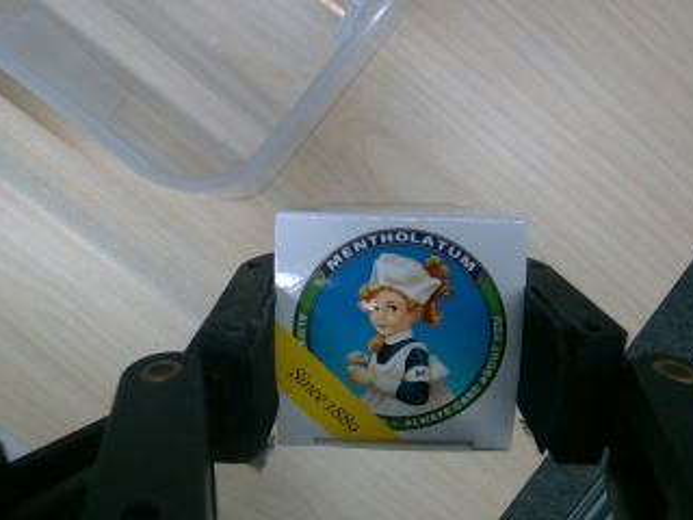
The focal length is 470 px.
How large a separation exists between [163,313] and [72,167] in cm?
9.4

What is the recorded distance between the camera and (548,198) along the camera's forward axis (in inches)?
11.34

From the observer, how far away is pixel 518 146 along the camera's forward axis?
285mm

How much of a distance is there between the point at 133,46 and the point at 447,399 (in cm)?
26.4

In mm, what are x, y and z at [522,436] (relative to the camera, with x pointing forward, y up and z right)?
(291, -110, 110)

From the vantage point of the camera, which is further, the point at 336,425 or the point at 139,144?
the point at 139,144

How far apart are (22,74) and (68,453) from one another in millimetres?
152

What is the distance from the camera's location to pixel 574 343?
0.235 ft

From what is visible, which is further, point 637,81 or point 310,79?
point 637,81

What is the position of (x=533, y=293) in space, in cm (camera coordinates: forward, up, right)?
(8.6, -0.6, 3.4)

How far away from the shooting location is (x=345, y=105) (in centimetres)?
27.4

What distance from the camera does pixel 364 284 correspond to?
0.278 ft

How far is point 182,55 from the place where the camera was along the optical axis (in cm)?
26.3

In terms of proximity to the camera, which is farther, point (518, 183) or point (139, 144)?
point (518, 183)

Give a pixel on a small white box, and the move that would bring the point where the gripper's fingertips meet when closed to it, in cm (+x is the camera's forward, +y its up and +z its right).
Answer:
(401, 326), offset (-2.7, -0.6, 0.0)

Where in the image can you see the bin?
(250,178)

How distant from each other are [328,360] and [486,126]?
237 mm

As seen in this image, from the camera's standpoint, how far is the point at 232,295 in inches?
3.31

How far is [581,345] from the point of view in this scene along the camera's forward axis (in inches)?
2.77
